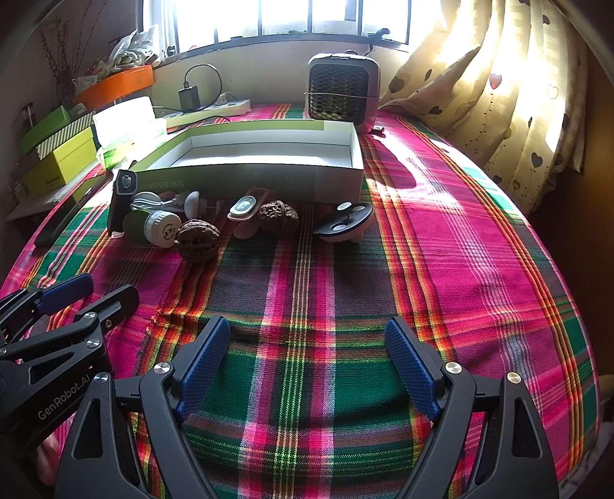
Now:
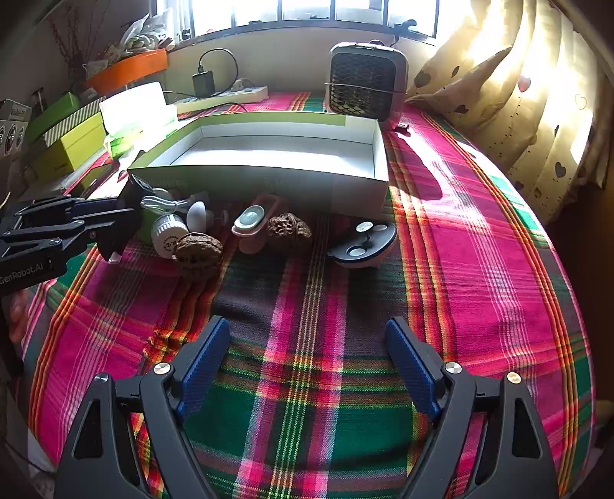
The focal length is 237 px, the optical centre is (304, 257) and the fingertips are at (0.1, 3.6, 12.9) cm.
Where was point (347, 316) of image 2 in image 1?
[335, 283]
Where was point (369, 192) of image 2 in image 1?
[347, 180]
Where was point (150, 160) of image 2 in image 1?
[146, 166]
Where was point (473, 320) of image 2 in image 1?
[453, 283]
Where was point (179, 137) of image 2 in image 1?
[170, 147]
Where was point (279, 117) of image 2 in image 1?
[263, 125]
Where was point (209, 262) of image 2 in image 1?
[209, 243]
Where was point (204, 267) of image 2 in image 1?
[204, 248]
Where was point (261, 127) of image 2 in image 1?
[246, 135]
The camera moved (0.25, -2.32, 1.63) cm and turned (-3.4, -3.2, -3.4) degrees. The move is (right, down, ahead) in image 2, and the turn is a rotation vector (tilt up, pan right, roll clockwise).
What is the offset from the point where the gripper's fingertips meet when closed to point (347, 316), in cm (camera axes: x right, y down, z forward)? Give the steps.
Match in image 1: (335, 283)
Lens distortion: small
Without the rotation = (335, 283) rotated by (3.4, 3.2, 3.4) degrees = (347, 271)
Disparity in y = 271 - 316 = -45 px
Pixels from centre = 271 - 257 = 14 px
Depth = (focal length * move down - pixels from centre * move ahead) / disparity = (237 * (-2.32) - 14 * 1.63) / (-45) = (-549.84 - 22.82) / (-45) = -572.66 / (-45) = 12.7 cm
Right of the camera = (x - centre x) * depth / focal length = (347 - 304) * 12.7 / 237 = 2.3 cm
Down from the camera = (y - centre y) * depth / focal length = (316 - 257) * 12.7 / 237 = 3.2 cm
From the fingertips = (right, down, depth) - fingertips = (2.3, 3.2, 12.7) - (0.1, 3.6, 12.9) = (2.2, -0.4, -0.2) cm
Would the fingertips close on that exact spot? maybe
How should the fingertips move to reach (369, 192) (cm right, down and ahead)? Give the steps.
Match in image 1: (347, 180)
Lens distortion: small
Without the rotation = (347, 180) rotated by (3.4, 3.2, 3.4) degrees = (367, 166)
Disparity in y = 166 - 192 = -26 px
Pixels from centre = 166 - 257 = -91 px
Depth = (focal length * move down - pixels from centre * move ahead) / disparity = (237 * (-2.32) - (-91) * 1.63) / (-26) = (-549.84 - (-148.33)) / (-26) = -401.51 / (-26) = 15.4 cm
Right of the camera ~ 4.5 cm
Down from the camera ~ -4.5 cm
From the fingertips = (right, down, depth) - fingertips = (4.5, -4.5, 15.4) - (0.1, 3.6, 12.9) = (4.4, -8.1, 2.5) cm
Would the fingertips close on that exact spot? no
